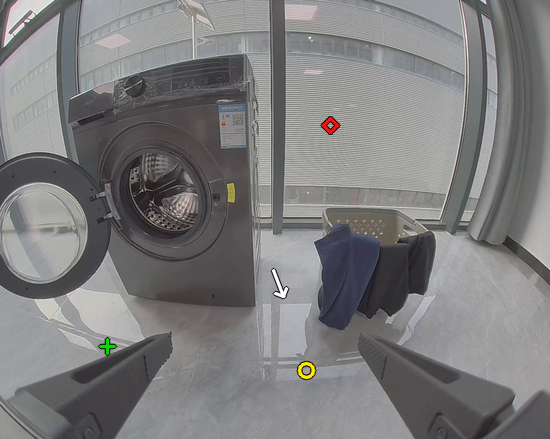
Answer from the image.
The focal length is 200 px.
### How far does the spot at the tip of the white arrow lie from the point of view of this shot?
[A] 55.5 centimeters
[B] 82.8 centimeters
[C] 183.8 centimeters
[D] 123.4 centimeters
[B]

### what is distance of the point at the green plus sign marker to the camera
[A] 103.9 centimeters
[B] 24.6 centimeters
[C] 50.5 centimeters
[C]

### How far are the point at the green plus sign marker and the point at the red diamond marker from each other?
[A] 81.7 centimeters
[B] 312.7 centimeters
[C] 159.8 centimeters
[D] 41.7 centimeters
[C]

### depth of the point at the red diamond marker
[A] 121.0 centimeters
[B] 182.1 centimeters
[A]

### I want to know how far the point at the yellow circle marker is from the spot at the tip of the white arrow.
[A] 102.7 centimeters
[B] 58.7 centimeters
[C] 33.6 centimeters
[C]

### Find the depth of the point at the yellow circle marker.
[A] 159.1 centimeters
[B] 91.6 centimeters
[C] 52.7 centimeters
[C]

